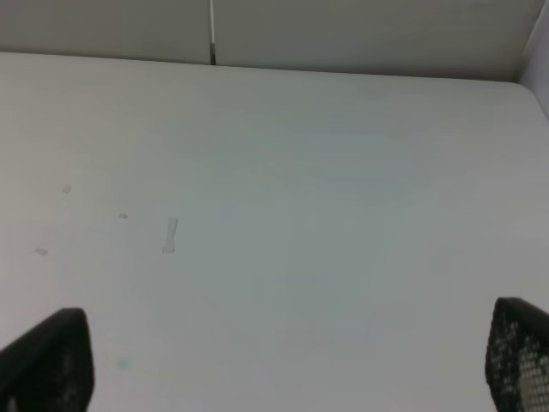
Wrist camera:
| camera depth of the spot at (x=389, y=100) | 0.631 metres |
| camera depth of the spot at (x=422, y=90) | 0.650 metres |
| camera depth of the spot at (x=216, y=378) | 0.381 metres |
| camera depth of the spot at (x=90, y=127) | 0.564 metres |
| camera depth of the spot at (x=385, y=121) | 0.602 metres |
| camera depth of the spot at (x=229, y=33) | 0.649 metres |
